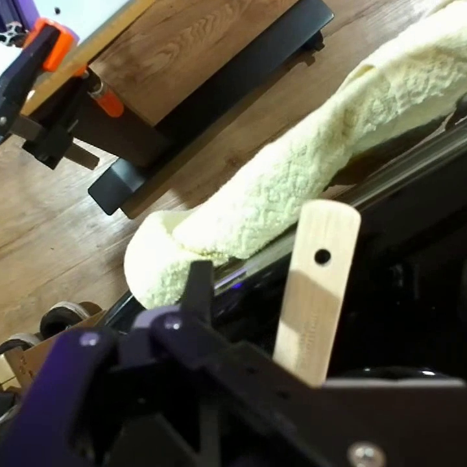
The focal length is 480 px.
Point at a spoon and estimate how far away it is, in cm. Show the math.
Position in the image: (317, 298)
Opposite edges: (285, 285), (344, 297)
Apparent size = √((344 − 285)² + (297 − 285)²) = 60 px
Physical size ≈ 2.1 cm
Distance = focal length × physical size ÷ apparent size = 480 × 2.1 ÷ 60 = 16.8 cm
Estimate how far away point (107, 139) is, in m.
0.701
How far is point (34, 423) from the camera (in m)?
0.081
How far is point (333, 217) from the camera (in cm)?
16.4
